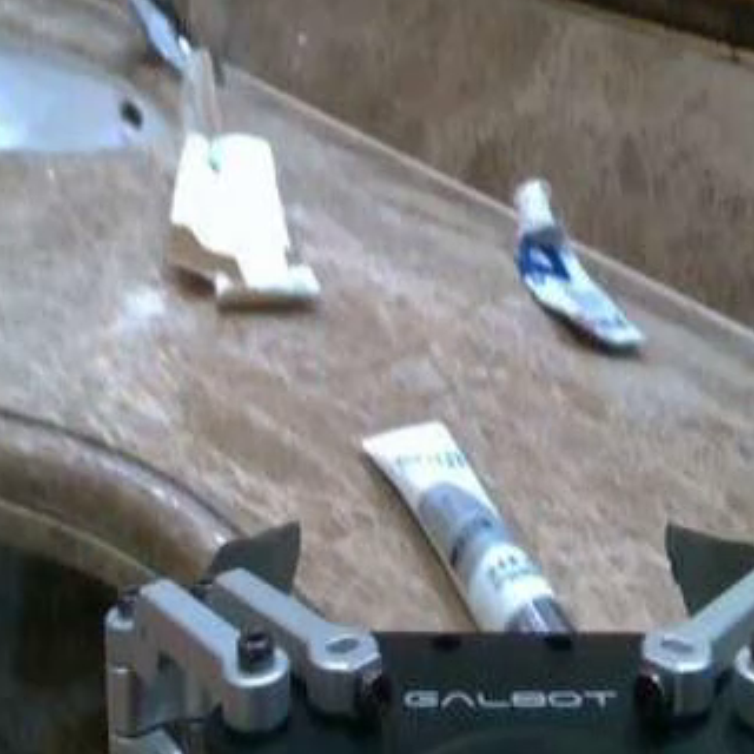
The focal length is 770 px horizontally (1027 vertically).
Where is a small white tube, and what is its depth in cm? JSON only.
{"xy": [503, 587], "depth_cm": 23.6}
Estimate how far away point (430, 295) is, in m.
0.441
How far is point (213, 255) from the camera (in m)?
0.384
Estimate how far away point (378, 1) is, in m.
0.696
